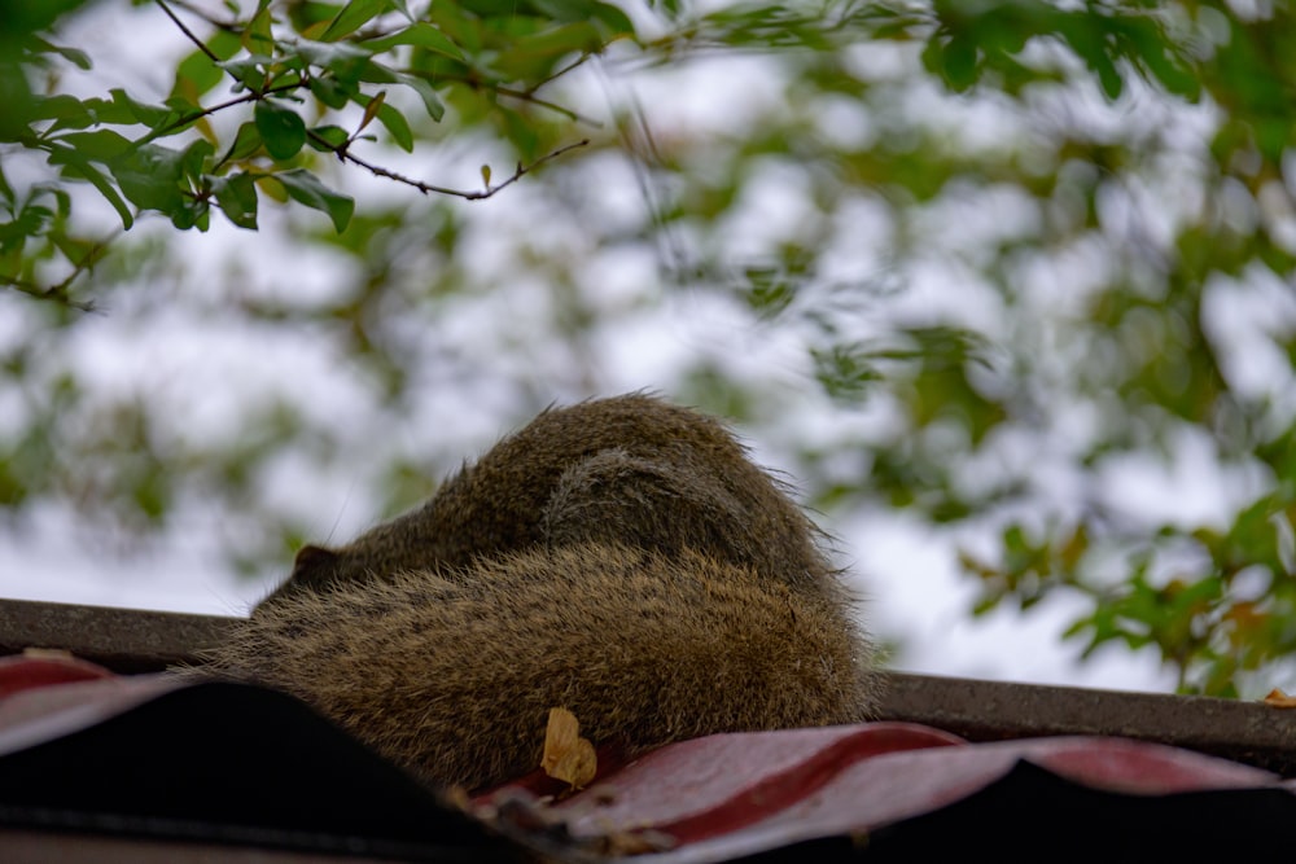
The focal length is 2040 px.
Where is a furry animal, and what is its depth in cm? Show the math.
Position in the image: (569, 601)
Endpoints: (211, 653), (833, 570)
Size in pixels = sqrt((833 - 211)^2 + (653 - 570)^2) = 628 px
Actual size ≈ 20.1 cm
Distance = focal length * actual size / size in pixels = 2040 * 20.1 / 628 = 65.3 cm
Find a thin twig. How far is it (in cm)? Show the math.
Position in the image: (443, 189)
Endpoints: (311, 137), (589, 143)
Size in pixels = sqrt((589 - 311)^2 + (143 - 137)^2) = 278 px
Actual size ≈ 8.7 cm
Distance = focal length * actual size / size in pixels = 2040 * 8.7 / 278 = 63.8 cm
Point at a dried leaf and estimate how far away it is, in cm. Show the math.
Position in the image: (568, 750)
Endpoints: (554, 709), (579, 788)
Size in pixels = sqrt((579 - 554)^2 + (788 - 709)^2) = 83 px
Actual size ≈ 2.3 cm
Distance = focal length * actual size / size in pixels = 2040 * 2.3 / 83 = 56.5 cm
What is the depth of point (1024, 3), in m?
0.60
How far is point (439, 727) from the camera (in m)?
0.58
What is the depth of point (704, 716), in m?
0.61
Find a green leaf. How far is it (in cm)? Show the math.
Position in the image: (417, 40)
Endpoints: (362, 43), (458, 45)
Size in pixels = sqrt((458 - 362)^2 + (45 - 43)^2) = 96 px
Actual size ≈ 2.8 cm
Distance = focal length * actual size / size in pixels = 2040 * 2.8 / 96 = 59.5 cm
